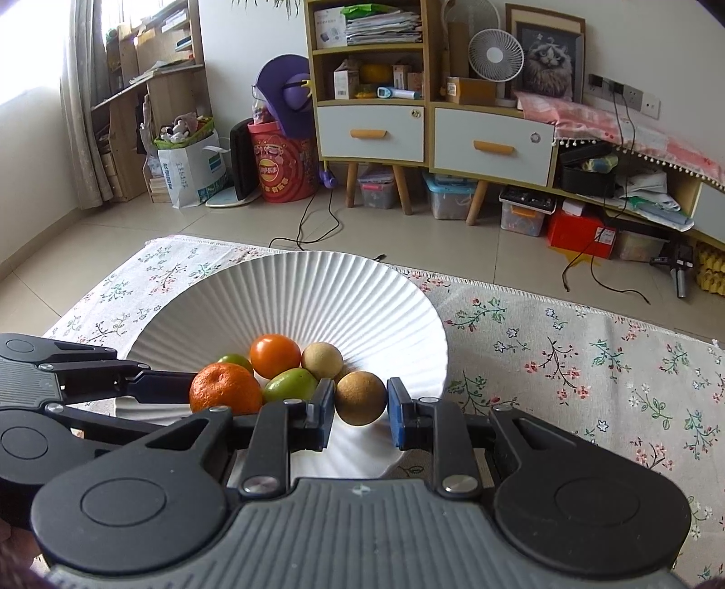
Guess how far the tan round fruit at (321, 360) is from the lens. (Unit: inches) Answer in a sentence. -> The tan round fruit at (321, 360) is at a depth of 7.8 inches.
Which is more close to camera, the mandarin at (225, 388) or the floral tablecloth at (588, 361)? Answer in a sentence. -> Between the mandarin at (225, 388) and the floral tablecloth at (588, 361), the one more in the foreground is the mandarin.
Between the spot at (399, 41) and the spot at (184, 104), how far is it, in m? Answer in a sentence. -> Measured in 3D, the distance from the spot at (184, 104) to the spot at (399, 41) is 1.200 metres.
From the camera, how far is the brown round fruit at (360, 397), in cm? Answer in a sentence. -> The estimated depth of the brown round fruit at (360, 397) from the camera is 13.1 centimetres.
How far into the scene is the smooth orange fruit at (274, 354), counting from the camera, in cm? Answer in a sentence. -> Relative to the camera, the smooth orange fruit at (274, 354) sits at a depth of 20.0 centimetres.
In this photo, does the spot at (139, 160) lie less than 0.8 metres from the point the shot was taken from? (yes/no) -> No.
